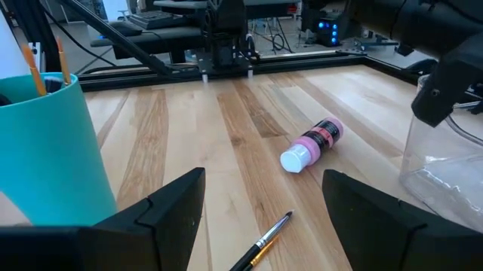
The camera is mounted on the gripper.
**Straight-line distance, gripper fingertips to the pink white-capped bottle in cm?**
18.7 cm

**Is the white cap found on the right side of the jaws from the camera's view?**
Yes

